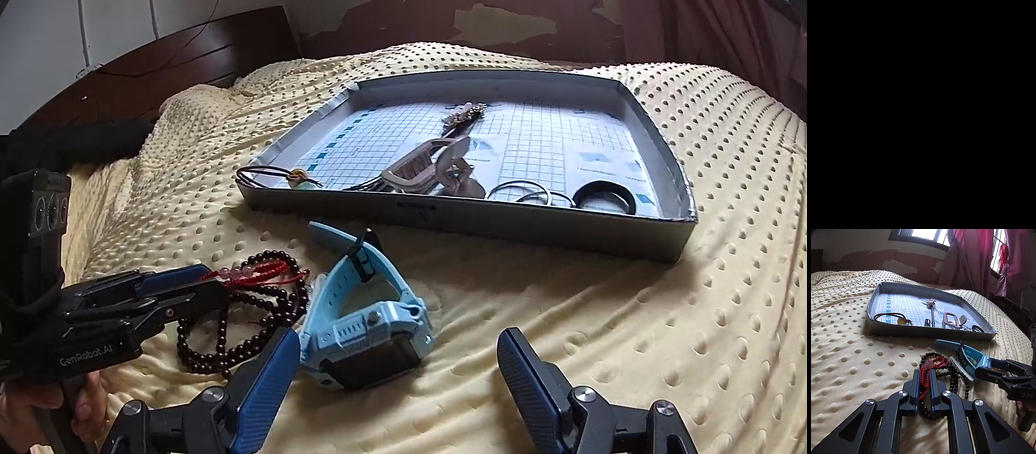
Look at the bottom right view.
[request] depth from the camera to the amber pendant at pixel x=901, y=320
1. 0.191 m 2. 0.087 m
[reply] 1
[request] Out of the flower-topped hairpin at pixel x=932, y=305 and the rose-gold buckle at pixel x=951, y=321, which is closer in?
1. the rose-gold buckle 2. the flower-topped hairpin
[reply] 1
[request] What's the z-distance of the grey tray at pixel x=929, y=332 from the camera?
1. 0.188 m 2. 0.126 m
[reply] 1
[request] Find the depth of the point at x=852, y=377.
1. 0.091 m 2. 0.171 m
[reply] 1
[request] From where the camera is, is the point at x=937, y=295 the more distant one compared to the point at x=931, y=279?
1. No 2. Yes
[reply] 1
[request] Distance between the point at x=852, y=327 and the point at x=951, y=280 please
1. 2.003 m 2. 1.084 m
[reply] 2
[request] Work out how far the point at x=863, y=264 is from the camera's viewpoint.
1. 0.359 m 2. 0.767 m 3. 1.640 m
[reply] 2
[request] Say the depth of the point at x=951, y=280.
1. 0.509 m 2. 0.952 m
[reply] 2
